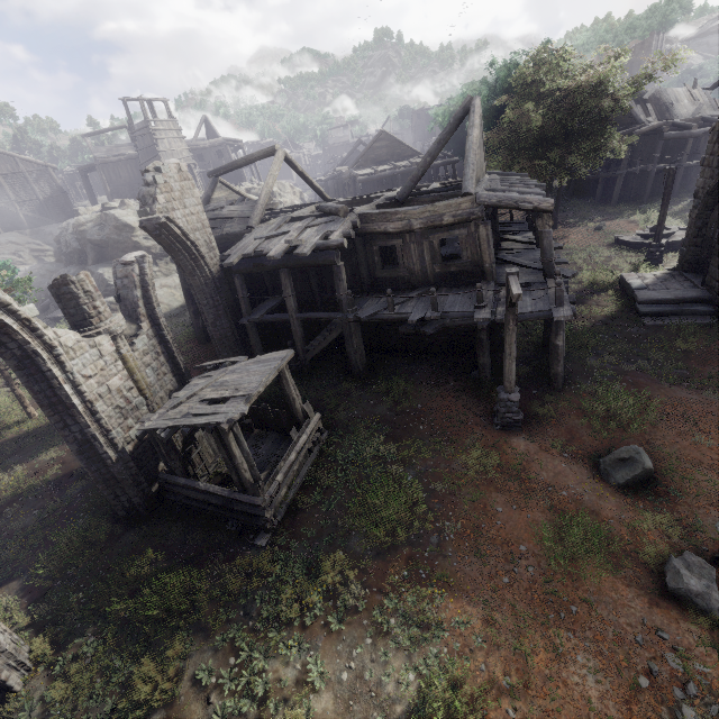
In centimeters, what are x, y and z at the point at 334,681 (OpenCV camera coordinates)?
(-44, 567, 633)

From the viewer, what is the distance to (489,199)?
12.1m

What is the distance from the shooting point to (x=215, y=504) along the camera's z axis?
31.3ft

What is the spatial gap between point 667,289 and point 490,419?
444 inches

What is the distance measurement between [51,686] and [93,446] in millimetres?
4658

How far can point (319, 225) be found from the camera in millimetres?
13797

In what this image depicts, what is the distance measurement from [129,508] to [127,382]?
347cm

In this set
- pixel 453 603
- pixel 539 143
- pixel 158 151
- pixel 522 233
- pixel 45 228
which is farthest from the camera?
pixel 45 228

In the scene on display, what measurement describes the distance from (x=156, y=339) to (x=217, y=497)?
17.8 ft

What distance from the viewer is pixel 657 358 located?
13.0 metres

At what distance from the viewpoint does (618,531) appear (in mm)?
7844

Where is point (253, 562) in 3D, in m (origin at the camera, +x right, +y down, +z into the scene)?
(-2.50, 4.78, 8.48)

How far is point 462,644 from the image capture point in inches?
256

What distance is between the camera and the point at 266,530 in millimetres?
8922

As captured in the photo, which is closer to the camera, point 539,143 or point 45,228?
point 539,143

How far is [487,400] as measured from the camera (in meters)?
12.2

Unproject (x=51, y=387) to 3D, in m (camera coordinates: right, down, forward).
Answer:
(-6.96, 0.62, 8.12)

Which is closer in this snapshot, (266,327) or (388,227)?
(388,227)

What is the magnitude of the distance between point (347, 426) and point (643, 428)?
8377 millimetres

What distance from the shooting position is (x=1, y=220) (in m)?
40.8

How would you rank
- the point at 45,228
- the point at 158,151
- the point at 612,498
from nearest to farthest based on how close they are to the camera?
the point at 612,498 → the point at 158,151 → the point at 45,228

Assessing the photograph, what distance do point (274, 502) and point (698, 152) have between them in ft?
142

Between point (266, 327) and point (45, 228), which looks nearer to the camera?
point (266, 327)
